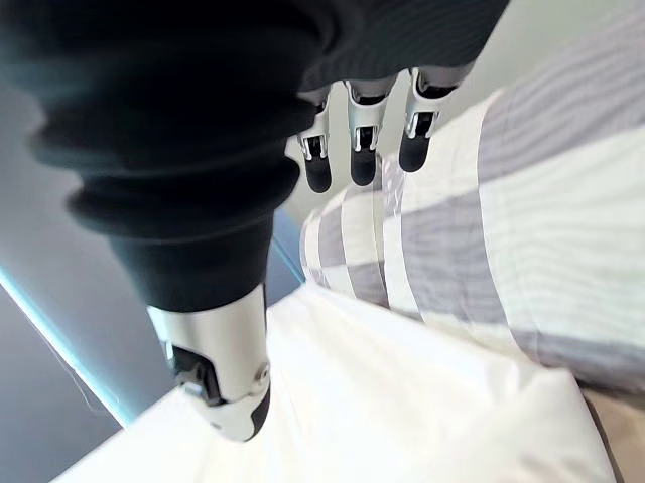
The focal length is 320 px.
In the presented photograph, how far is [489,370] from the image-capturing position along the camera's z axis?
0.339 m

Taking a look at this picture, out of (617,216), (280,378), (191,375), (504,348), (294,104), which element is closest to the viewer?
(294,104)

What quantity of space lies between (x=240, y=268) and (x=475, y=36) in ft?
0.272

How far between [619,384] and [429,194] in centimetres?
28.2

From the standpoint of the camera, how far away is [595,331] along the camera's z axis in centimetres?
26.0

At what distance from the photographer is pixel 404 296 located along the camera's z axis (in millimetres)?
529

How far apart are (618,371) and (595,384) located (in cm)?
4.1

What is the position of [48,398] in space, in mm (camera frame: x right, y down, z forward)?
(-1091, 602, 1343)

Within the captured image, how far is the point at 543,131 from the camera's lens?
0.287 metres

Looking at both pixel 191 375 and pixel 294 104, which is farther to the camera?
pixel 191 375

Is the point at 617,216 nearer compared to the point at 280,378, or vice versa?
the point at 617,216

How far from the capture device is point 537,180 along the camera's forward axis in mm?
291

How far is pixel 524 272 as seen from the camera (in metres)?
0.314

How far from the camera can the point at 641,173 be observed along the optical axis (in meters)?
0.215

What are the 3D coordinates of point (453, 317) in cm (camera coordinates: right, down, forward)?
(19.5, 8.1, 42.7)

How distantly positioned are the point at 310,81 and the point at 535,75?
1.146 feet

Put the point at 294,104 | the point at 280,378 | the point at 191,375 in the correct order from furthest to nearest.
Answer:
the point at 280,378 > the point at 191,375 > the point at 294,104

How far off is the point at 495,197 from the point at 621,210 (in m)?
0.120

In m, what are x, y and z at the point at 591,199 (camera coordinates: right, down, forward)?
(0.221, -0.044, 0.247)

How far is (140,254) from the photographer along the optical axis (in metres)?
0.079

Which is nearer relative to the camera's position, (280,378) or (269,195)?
(269,195)

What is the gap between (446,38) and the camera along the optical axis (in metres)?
0.077

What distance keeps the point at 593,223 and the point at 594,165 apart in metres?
0.045
